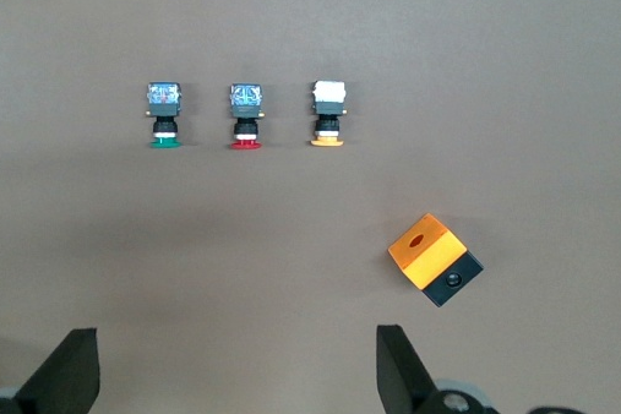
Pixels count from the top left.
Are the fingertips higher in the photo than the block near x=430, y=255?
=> no
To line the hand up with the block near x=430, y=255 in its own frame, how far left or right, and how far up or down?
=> right: 20.0 centimeters and down: 9.1 centimeters
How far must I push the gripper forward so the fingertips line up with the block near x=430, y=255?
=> 36.9 centimeters
